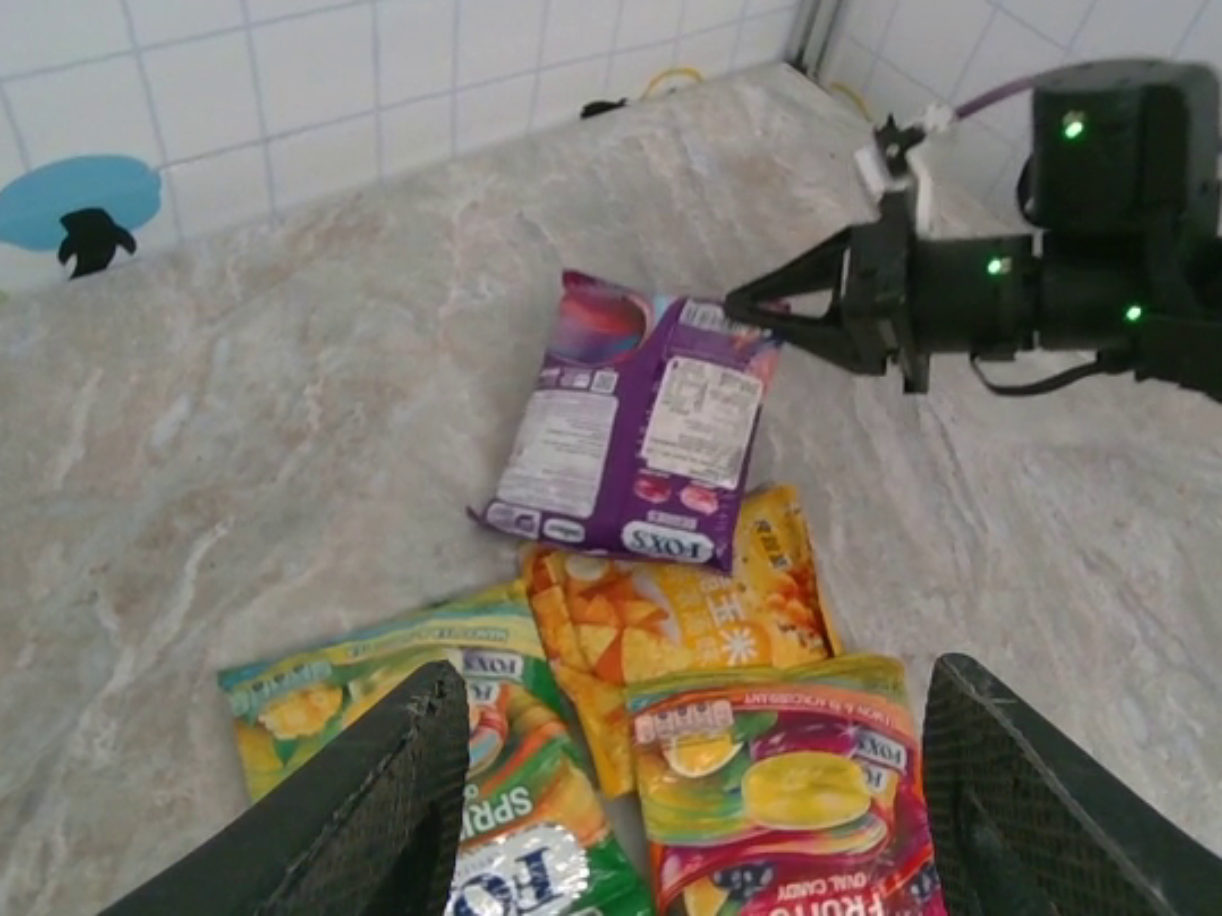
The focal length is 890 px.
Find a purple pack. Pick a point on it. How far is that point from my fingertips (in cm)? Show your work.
Where the fingertips would meet: at (696, 705), depth ≈ 9.6 cm
Purple pack: at (633, 440), depth ≈ 43.8 cm
Ahead = object depth - fingertip depth = 43.8 - 9.6 = 34.2 cm
Right of the fingertips ≈ -2.6 cm
Down from the fingertips ≈ -1.2 cm
Straight-line distance = √(ahead² + right² + down²) = √(34.2² + (-2.6)² + (-1.2)²) = 34.3 cm
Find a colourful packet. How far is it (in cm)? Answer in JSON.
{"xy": [781, 778], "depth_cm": 36.9}
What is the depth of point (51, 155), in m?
0.476
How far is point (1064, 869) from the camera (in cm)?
6.2
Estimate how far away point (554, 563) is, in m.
0.432
